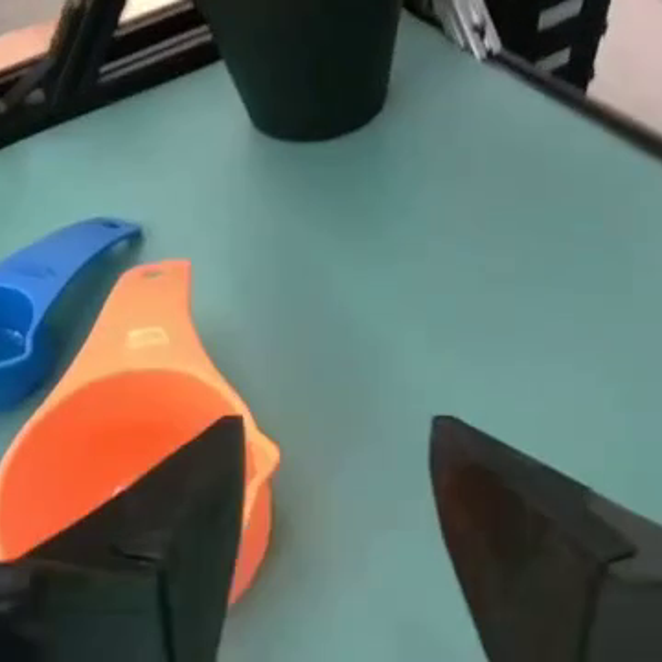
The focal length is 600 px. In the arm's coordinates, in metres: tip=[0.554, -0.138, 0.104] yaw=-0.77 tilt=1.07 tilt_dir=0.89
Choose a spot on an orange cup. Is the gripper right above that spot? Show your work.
Orange cup: pixel (124, 458)
Where the gripper would land: (373, 606)
Error right in the image: about -0.077 m
Error up in the image: about 0.044 m
Image right, in the arm's axes = (cos(yaw), sin(yaw)) = (cos(-0.77), sin(-0.77)) = (0.718, -0.696)
Image up, in the arm's axes = (-sin(yaw), cos(yaw)) = (0.696, 0.718)
Move = error right * image right + error up * image up = -0.077 * (0.718, -0.696) + 0.044 * (0.696, 0.718) = (-0.025, 0.085) m
Goal = tip + move = (0.554, -0.138) + (-0.025, 0.085) = (0.529, -0.053) m
Length of the move = sqrt((-0.025)^2 + 0.085^2) = 0.089 m
Lined up (within 0.02 m)? 0.089 >= 0.02, so no
